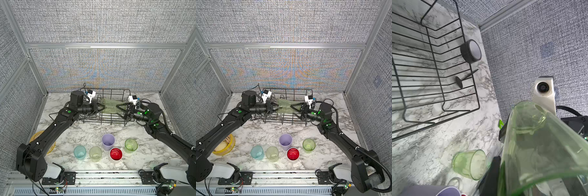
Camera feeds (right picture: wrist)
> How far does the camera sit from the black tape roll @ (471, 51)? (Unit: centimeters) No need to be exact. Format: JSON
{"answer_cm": 49}
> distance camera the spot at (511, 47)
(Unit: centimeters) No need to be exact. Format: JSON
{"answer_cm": 67}
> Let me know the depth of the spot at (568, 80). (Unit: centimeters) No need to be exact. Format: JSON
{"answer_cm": 56}
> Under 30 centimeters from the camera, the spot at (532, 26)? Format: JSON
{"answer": false}
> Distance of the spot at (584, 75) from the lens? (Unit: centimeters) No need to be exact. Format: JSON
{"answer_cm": 52}
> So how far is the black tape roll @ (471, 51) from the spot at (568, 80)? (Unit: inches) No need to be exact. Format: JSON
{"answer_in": 20}
